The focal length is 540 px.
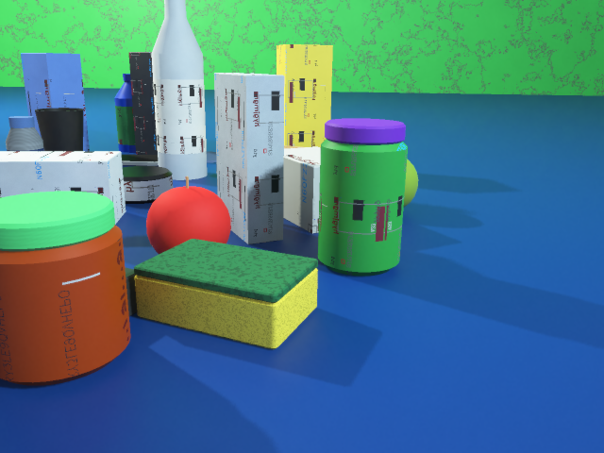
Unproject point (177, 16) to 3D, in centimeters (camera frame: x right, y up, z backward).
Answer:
(-18.1, 30.6, -78.5)

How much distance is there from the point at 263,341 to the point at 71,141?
0.639 m

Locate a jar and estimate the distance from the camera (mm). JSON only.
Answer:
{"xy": [361, 195], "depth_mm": 440}

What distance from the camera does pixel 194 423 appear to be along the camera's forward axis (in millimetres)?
273

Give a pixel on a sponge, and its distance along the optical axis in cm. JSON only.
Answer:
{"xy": [227, 291], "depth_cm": 34.4}

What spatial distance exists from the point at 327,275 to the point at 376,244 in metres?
0.051

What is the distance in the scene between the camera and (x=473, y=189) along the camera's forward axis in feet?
2.639

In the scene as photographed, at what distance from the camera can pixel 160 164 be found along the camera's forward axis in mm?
838

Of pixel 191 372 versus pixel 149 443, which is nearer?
pixel 149 443

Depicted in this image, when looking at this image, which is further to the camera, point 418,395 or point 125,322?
point 125,322

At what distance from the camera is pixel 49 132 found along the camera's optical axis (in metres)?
0.830

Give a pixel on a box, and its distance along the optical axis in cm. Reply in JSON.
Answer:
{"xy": [251, 153], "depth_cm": 51.6}

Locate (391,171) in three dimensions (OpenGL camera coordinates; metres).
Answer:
(0.073, 0.045, -0.439)

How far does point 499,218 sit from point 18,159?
21.64 inches

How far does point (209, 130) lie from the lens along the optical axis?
1.436 m

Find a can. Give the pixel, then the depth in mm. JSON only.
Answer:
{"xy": [145, 183], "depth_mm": 681}

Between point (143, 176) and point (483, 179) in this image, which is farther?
point (483, 179)

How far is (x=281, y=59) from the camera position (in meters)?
0.863

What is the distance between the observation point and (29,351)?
28.9cm

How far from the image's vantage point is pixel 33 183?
565 mm

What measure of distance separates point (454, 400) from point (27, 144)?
636mm
